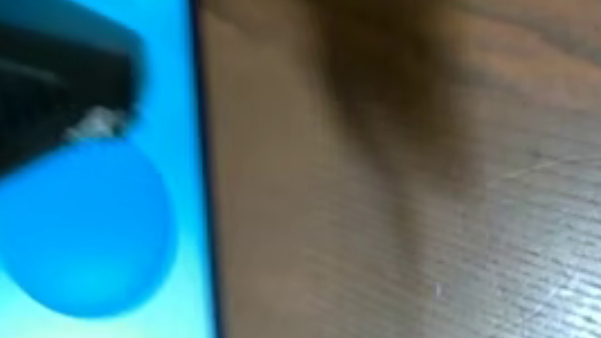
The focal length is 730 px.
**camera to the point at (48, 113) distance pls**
About 18.0 cm

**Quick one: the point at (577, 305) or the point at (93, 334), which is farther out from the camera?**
The point at (577, 305)

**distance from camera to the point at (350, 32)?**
About 26.0 cm

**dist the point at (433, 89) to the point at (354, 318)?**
About 9.6 cm

